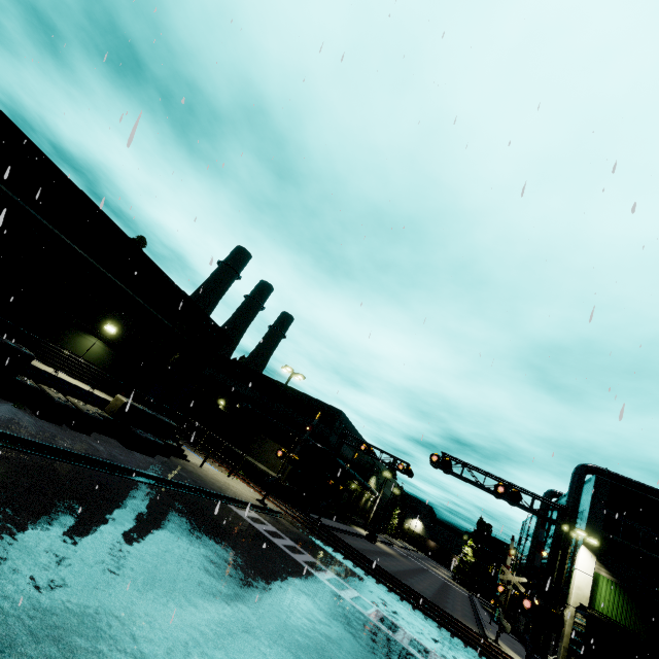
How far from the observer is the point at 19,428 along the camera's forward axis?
10695mm

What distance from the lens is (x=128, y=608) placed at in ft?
20.6

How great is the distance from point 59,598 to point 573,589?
109 feet

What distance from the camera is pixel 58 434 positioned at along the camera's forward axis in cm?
1243

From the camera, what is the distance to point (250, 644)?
7434mm

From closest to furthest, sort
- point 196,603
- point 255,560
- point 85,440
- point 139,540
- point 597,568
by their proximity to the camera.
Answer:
point 196,603, point 139,540, point 255,560, point 85,440, point 597,568

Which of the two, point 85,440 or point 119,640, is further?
point 85,440

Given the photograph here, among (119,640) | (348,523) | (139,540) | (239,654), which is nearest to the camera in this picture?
(119,640)

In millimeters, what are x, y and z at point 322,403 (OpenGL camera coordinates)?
(-802, -8819, -39469)

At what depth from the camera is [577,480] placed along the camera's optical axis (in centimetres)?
2875

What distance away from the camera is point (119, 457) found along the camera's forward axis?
46.4 ft

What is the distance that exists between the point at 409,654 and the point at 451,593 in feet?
135

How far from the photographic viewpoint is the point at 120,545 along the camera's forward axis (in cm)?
821

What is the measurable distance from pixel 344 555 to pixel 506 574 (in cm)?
1448

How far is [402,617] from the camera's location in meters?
17.4

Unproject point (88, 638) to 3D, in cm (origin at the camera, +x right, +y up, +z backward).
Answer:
(-375, -481, -512)

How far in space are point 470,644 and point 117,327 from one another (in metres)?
26.5

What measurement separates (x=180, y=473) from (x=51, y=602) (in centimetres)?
1355

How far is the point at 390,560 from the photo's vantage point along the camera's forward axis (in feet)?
130

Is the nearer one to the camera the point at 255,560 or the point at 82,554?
the point at 82,554

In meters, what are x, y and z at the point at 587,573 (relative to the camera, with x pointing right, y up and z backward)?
(19.39, -18.30, -24.77)

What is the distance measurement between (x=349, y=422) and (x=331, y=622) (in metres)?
29.9

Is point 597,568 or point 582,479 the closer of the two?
point 597,568
